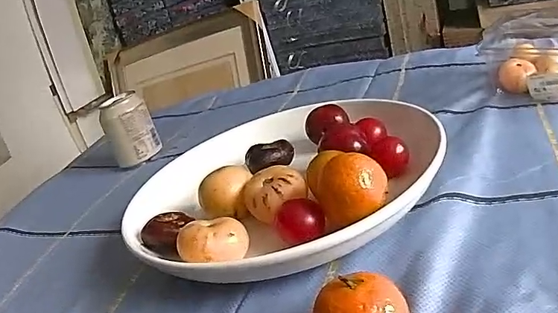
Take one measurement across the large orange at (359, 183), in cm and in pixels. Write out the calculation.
Real size ≈ 4.3 cm
Edge pixels: (318, 200), (385, 173)
Size in the image = √((385 − 318)² + (200 − 173)²) = 72 px
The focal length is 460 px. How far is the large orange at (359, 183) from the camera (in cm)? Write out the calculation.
Depth = focal length × real size ÷ size in the image = 460 × 4.3 ÷ 72 = 27.5 cm
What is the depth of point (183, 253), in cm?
27.4
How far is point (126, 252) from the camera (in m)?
0.369
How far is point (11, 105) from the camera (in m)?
1.265
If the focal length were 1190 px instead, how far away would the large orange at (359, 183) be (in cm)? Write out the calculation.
Depth = focal length × real size ÷ size in the image = 1190 × 4.3 ÷ 72 = 71.1 cm
